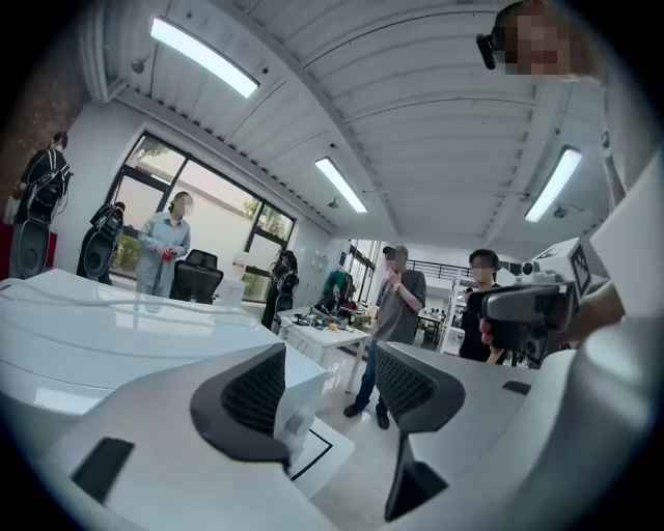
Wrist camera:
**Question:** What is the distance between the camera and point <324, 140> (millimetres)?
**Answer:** 1712

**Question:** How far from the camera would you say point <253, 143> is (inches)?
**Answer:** 76

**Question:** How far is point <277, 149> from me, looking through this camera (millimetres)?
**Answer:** 2022

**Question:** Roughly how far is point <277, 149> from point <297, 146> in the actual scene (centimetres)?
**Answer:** 37

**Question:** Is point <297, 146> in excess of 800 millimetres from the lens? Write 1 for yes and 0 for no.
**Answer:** 1

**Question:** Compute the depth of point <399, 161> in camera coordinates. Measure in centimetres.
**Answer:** 172

